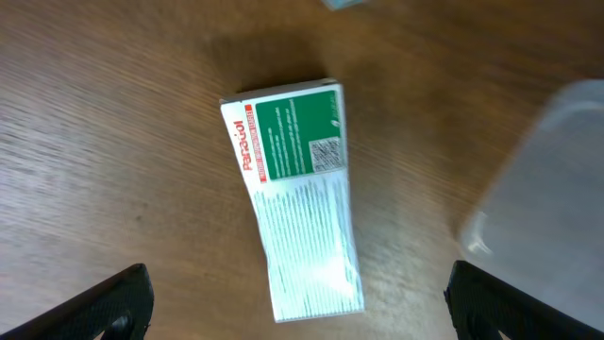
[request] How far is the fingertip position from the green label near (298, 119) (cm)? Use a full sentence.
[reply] From the fingertips, the distance to the green label near (298, 119) comes to 6.5 cm.
